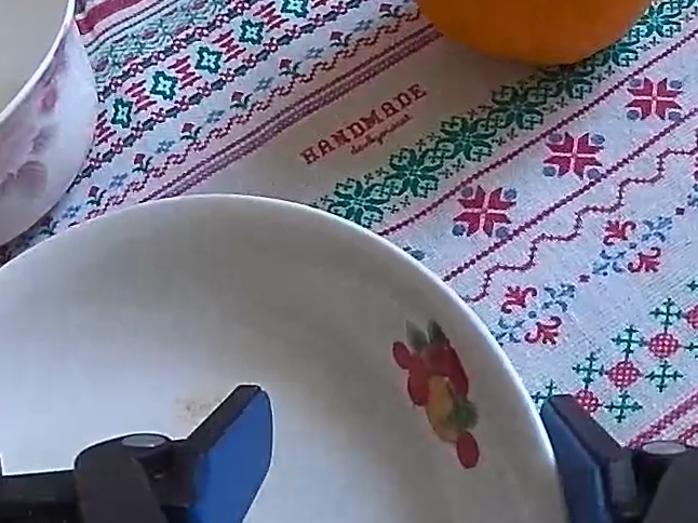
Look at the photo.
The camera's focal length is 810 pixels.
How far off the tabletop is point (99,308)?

1.2 in.

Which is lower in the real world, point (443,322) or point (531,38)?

Point (531,38).

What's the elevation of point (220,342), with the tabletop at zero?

0.9 in.

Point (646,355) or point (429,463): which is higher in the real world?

Point (429,463).

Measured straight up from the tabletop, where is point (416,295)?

1.6 in.

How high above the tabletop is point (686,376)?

0.0 in.

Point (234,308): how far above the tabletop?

1.1 in.

